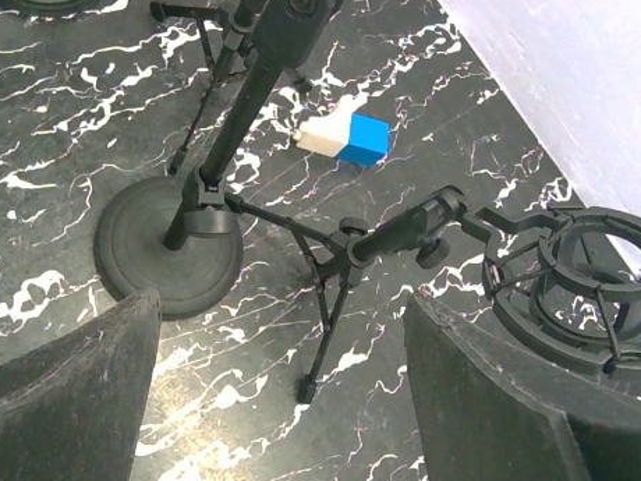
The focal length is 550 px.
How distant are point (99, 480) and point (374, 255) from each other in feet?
0.95

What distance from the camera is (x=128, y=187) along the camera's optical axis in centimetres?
41.8

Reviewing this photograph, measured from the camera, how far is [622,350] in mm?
224

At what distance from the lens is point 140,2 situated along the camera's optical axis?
47.8 cm

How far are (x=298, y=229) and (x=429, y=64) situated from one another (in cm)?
28.6

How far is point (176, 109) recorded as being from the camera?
1.523 feet

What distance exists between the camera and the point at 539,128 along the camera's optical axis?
24.72 inches

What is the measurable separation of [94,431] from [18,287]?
33.1 centimetres

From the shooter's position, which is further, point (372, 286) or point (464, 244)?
point (464, 244)

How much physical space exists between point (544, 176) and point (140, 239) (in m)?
0.44

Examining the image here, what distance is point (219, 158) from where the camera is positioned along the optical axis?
27.7 cm

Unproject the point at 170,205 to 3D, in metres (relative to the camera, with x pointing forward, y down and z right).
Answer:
(0.421, -0.027, -0.117)

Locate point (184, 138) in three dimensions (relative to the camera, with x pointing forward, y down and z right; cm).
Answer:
(46.0, -8.7, -11.6)

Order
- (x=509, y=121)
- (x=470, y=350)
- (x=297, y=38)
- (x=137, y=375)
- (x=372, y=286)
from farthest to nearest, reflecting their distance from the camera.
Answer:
(x=509, y=121) → (x=372, y=286) → (x=297, y=38) → (x=137, y=375) → (x=470, y=350)

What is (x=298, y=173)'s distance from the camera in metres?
0.49

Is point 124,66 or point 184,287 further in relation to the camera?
point 124,66

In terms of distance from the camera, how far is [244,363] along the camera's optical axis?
1.405ft

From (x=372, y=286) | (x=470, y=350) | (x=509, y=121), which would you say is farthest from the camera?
(x=509, y=121)

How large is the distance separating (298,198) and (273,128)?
0.07m

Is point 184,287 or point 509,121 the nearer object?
point 184,287

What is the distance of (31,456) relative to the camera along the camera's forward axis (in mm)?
73

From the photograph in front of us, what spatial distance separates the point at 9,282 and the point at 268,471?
236 mm

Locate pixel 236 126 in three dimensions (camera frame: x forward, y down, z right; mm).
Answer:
(247, -52, -39)
